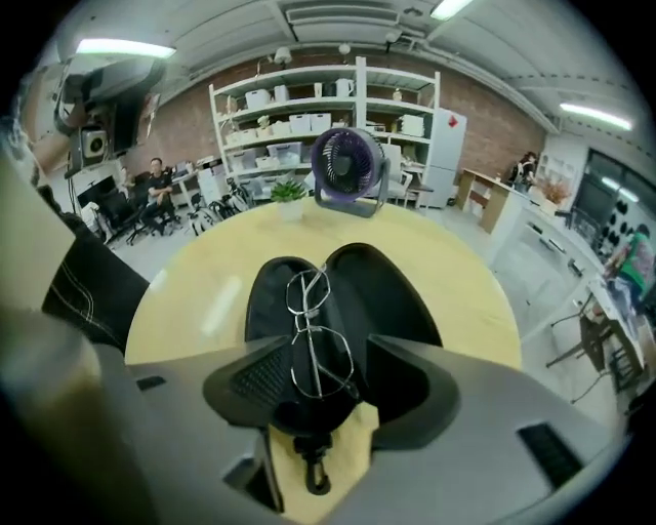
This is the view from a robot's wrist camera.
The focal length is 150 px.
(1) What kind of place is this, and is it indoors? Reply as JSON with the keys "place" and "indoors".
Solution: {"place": "workshop or open office", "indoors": true}
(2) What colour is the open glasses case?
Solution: Black
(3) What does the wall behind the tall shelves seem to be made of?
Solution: Brick
(4) How far from the camera would you say the table at (200,291) is? Write numbers in words.
Solution: Eighteen centimetres
(5) Along the viewing direction, how far away is point (300,151)? Write numbers in words.
Solution: One hundred seventy-nine centimetres
(6) Looking at this photo, what's the depth of point (434,217)? Write numbers in words.
Solution: One hundred ninety-seven centimetres
